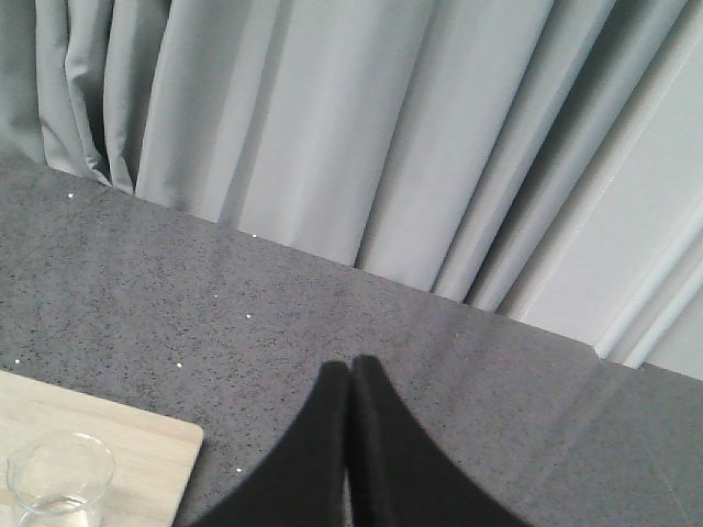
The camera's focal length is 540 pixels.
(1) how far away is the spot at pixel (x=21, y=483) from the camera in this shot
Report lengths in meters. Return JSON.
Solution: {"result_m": 0.323}
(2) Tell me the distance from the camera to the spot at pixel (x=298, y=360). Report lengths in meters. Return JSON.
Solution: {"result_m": 0.525}
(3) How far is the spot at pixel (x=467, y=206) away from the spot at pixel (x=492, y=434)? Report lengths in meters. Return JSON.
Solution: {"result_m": 0.276}
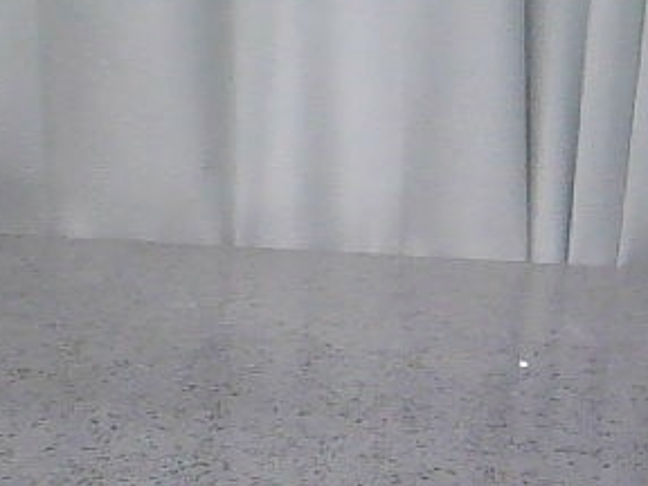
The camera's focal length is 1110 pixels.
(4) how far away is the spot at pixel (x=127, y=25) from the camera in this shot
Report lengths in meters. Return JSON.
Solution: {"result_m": 0.713}
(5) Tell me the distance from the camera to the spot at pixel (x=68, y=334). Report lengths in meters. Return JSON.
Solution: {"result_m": 0.563}
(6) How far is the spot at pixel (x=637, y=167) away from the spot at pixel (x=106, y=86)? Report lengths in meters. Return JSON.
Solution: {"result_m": 0.342}
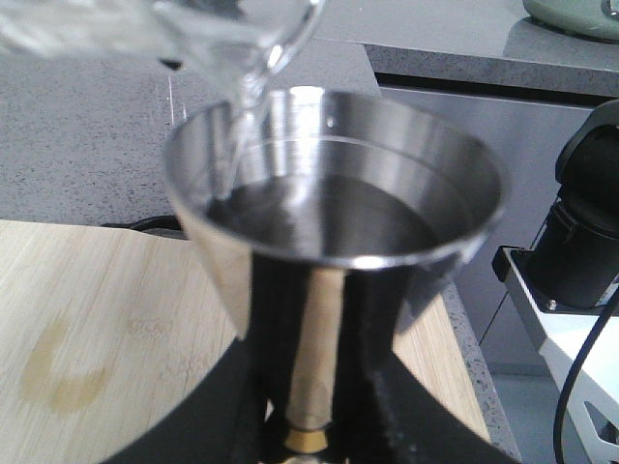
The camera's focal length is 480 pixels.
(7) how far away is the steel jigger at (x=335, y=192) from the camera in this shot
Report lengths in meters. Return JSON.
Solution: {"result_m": 0.123}
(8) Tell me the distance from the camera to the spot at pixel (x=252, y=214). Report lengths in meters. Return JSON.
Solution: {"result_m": 0.114}
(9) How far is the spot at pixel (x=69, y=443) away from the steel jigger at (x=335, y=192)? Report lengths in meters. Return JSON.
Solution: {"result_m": 0.146}
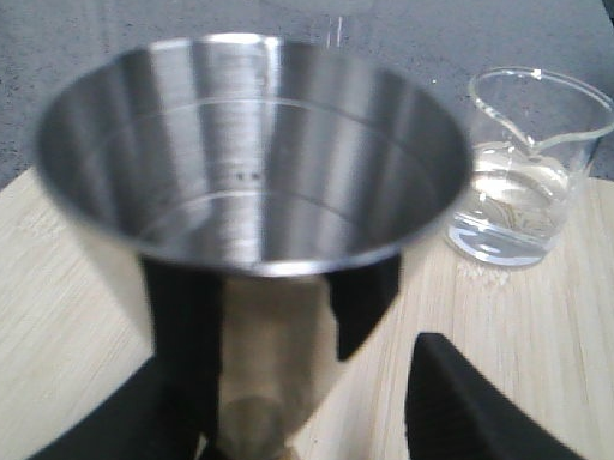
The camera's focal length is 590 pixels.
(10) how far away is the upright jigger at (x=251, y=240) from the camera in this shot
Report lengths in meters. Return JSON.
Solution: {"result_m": 0.097}
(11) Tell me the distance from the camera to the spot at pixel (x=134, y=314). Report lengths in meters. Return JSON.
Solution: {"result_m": 0.062}
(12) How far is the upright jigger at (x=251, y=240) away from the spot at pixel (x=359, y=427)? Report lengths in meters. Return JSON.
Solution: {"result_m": 0.094}
